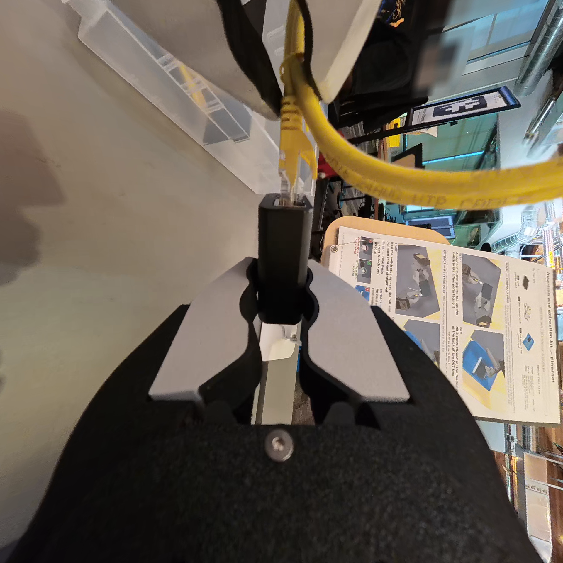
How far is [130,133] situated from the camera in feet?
0.749

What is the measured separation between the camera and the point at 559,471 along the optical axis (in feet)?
12.041

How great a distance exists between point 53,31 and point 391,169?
278 mm

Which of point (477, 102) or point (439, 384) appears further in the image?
point (477, 102)

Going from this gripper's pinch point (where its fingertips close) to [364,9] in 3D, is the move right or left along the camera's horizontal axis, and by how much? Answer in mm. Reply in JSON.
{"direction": "right", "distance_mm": 20}

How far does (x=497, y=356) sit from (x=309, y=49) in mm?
528

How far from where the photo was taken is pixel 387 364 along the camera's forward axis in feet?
0.231

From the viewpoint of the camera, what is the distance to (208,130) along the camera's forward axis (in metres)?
0.275

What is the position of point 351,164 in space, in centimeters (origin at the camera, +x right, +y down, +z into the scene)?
(2.1, -3.5, 7.0)

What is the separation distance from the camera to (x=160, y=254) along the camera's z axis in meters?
0.260

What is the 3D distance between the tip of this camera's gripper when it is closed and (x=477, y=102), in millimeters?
1139

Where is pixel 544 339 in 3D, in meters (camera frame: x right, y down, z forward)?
(0.478, 0.105, 0.428)

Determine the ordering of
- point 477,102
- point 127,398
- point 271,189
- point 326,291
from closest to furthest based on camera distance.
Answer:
point 127,398 < point 326,291 < point 271,189 < point 477,102

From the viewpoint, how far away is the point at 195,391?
0.206 ft

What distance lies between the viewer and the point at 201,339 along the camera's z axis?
0.078 meters

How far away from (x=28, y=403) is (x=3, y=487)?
0.177 ft

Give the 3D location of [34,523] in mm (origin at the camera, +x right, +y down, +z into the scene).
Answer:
(-44, 43, 42)

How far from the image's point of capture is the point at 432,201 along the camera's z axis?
66 millimetres

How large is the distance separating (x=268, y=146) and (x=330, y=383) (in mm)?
287

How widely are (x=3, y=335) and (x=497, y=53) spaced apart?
7.221 meters

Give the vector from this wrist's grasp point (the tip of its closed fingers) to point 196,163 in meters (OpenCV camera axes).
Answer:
(-0.109, -0.140, 0.160)

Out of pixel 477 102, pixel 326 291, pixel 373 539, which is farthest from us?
pixel 477 102

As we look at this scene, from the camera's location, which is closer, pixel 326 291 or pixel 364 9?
pixel 364 9

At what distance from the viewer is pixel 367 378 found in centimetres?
6.7

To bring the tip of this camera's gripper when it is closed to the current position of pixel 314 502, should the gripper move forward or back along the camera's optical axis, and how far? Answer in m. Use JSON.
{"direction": "back", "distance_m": 0.101}

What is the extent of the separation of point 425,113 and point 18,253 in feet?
3.971

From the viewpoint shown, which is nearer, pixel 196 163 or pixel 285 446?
pixel 285 446
